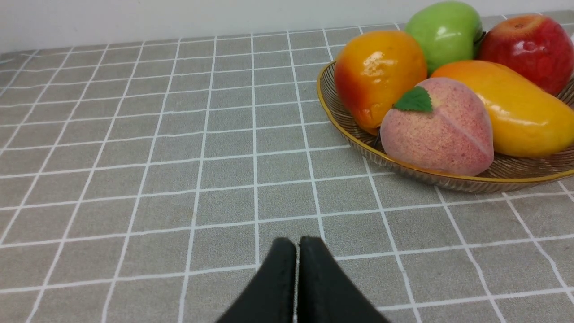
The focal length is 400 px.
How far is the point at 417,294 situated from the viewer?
249mm

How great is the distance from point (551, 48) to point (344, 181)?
21.1cm

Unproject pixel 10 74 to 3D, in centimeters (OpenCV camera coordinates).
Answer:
(-34.5, -11.4, 50.3)

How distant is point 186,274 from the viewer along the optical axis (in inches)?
10.63

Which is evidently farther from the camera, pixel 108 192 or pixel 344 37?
pixel 344 37

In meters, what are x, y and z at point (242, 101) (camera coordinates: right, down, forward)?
(-0.049, -0.069, 0.428)

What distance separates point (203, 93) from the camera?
44.4 cm

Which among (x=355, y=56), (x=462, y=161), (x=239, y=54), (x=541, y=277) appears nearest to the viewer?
(x=541, y=277)

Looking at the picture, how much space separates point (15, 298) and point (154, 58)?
335 millimetres

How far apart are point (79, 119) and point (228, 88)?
0.156m

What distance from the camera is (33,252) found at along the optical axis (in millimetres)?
292

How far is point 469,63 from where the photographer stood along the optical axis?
0.345m

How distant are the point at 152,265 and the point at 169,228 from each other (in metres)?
0.033

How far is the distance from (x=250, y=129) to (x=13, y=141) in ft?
0.760

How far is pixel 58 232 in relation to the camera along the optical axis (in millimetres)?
305

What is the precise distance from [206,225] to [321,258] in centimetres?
21.4

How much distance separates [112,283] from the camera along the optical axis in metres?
0.268

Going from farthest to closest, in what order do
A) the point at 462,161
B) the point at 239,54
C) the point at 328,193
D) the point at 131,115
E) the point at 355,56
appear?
1. the point at 239,54
2. the point at 131,115
3. the point at 355,56
4. the point at 328,193
5. the point at 462,161

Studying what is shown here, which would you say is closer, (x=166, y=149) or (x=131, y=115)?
(x=166, y=149)

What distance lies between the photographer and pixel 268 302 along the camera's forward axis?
81mm

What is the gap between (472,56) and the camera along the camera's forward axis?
38.4 centimetres

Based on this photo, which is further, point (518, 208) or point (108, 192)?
point (108, 192)

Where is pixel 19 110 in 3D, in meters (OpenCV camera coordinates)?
(-0.290, -0.060, 0.438)
